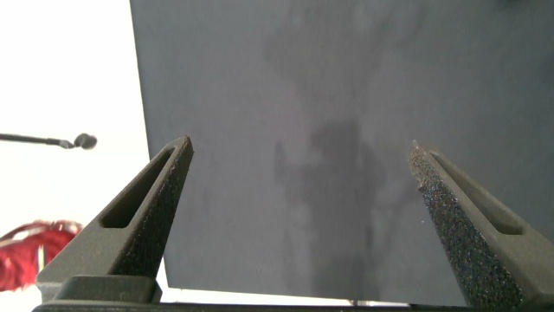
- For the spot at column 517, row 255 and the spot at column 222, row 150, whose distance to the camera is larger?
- Of the spot at column 517, row 255 and the spot at column 222, row 150, the one sitting further away is the spot at column 222, row 150.
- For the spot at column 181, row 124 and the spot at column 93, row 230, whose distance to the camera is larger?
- Of the spot at column 181, row 124 and the spot at column 93, row 230, the one sitting further away is the spot at column 181, row 124.
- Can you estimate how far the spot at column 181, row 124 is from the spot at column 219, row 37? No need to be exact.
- The spot at column 219, row 37 and the spot at column 181, row 124 are 122 millimetres apart.
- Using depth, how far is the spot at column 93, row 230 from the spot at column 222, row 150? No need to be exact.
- The distance of the spot at column 93, row 230 from the spot at column 222, row 150 is about 297 millimetres.
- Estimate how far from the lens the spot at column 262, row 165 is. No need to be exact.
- The depth of the spot at column 262, row 165 is 361 millimetres.
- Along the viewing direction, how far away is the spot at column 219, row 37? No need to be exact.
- The z-distance from the camera to the spot at column 219, row 37 is 348 millimetres.
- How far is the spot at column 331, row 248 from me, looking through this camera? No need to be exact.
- The distance from the camera to the spot at column 331, row 248 comes out to 358 millimetres.
